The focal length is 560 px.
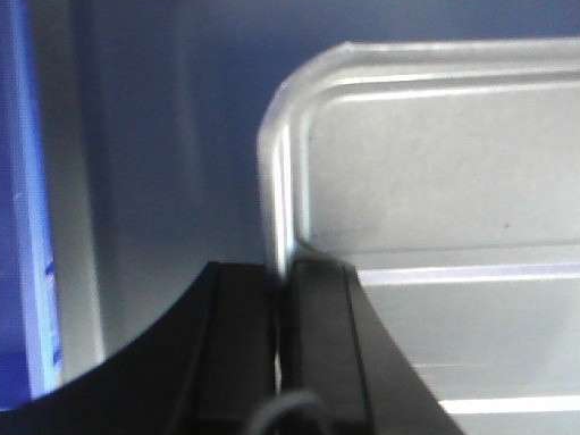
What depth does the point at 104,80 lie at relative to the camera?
0.640 ft

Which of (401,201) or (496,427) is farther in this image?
(496,427)

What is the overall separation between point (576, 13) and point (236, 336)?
0.179 metres

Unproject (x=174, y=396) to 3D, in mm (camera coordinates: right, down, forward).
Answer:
(-14, 21, 67)

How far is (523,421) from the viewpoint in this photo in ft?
0.554

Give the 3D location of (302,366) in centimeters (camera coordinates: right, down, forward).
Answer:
(0.2, 2.0, 7.8)

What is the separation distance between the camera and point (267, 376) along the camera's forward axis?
0.257 ft

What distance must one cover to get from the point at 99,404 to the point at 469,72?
3.50 inches

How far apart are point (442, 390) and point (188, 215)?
0.324 ft

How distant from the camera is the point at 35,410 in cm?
6.2

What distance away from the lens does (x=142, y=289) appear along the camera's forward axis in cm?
20.0

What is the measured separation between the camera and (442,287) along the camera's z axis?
14.3 cm

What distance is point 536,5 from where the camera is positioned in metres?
0.197

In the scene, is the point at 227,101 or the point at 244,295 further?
the point at 227,101

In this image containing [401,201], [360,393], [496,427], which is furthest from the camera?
[496,427]

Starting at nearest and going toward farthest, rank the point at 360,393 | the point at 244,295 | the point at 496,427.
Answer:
the point at 360,393 < the point at 244,295 < the point at 496,427

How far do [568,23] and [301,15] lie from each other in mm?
93

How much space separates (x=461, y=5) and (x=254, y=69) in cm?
7.6

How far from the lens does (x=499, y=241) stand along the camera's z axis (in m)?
0.130

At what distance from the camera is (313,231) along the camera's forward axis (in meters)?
0.118

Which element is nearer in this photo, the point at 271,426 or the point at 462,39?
the point at 271,426

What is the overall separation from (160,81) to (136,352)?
13.8 cm

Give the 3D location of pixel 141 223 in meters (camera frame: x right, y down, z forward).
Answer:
(-0.053, 0.002, 0.198)
